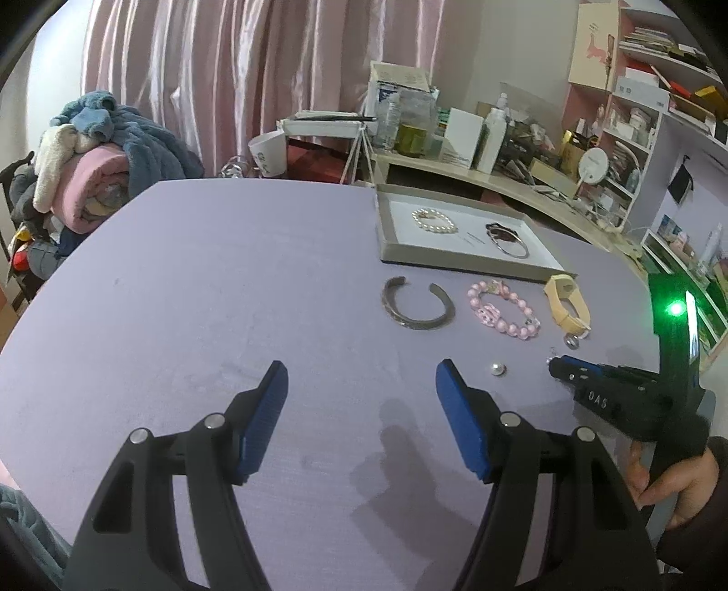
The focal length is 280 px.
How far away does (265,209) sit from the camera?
378 mm

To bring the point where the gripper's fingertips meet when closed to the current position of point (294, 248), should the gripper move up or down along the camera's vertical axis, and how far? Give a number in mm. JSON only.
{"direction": "up", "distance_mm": 91}

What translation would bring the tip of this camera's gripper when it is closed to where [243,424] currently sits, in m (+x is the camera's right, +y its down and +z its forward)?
(-0.035, 0.003, -0.060)

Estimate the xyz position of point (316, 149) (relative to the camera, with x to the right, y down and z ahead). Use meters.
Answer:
(-0.151, -0.481, 0.812)

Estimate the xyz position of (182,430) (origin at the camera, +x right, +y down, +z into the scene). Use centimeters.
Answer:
(-12.4, 9.1, 14.6)

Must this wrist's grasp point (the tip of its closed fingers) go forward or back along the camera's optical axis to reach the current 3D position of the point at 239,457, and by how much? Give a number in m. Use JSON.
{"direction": "back", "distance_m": 0.069}

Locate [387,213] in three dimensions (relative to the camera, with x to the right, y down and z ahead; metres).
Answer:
(0.037, -0.126, 0.408)

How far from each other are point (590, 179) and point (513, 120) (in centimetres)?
39.9

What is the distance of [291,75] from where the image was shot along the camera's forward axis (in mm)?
799

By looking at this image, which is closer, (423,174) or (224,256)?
(224,256)

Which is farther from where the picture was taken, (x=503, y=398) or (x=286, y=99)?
(x=286, y=99)

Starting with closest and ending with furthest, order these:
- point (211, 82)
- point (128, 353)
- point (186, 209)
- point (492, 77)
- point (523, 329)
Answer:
point (128, 353), point (523, 329), point (186, 209), point (211, 82), point (492, 77)

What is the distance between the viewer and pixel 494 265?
12.34 inches

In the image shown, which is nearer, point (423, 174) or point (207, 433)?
point (207, 433)

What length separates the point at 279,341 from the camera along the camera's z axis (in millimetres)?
217

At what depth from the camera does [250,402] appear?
0.268ft

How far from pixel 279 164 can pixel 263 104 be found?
45.0 cm

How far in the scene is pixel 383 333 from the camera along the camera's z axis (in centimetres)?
23.9

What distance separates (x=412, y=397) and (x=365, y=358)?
48 millimetres

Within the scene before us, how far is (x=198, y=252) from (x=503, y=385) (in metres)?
0.35

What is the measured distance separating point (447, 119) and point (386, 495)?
0.95 m

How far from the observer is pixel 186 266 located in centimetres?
26.8

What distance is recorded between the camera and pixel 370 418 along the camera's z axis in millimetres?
179

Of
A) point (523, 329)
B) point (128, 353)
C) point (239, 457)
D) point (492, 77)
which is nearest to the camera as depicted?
point (239, 457)

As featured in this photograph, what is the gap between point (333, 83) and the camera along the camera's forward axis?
80.9 cm

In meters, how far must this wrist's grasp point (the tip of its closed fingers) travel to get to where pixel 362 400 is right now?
0.07

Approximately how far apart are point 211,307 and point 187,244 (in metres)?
0.13
